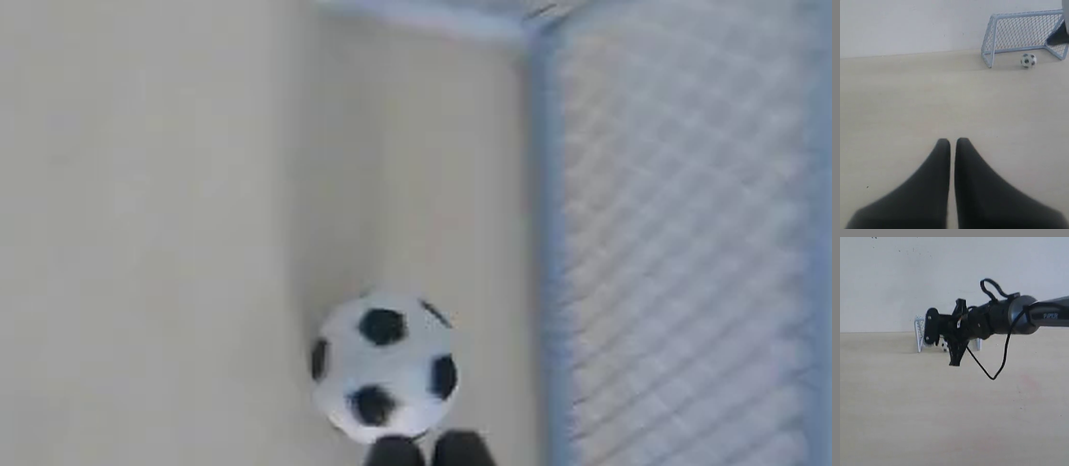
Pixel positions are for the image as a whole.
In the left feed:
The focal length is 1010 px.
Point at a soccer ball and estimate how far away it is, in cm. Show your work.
Position in the image: (383, 368)
Endpoints: (314, 375), (452, 355)
Apparent size = sqrt((452 - 314)**2 + (375 - 355)**2) = 139 px
Real size ~ 2.9 cm
Distance from the camera = focal length * real size / apparent size = 1010 * 2.9 / 139 = 21.1 cm
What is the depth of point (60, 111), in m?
0.183
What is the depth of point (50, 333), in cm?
18.4
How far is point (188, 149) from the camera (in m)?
0.202
